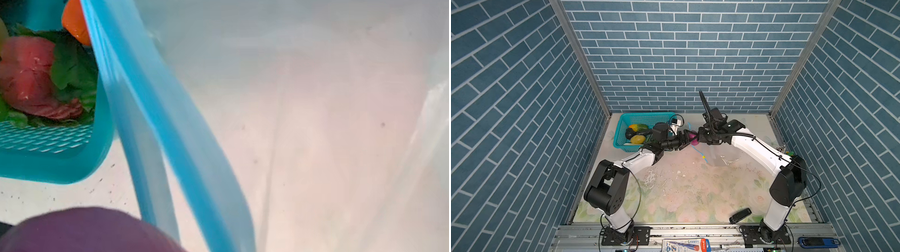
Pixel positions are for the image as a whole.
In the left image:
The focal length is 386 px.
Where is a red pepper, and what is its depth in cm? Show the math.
Location: (36, 78)
Endpoints: (13, 37), (50, 119)
Span in pixels = sqrt((50 - 13)^2 + (119 - 37)^2) = 90 px
Physical span: about 6.6 cm
Distance = focal length * physical span / span in pixels = 386 * 6.6 / 90 = 28.3 cm
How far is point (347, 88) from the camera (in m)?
0.277
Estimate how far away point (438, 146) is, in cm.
25.5
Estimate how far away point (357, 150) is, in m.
0.272
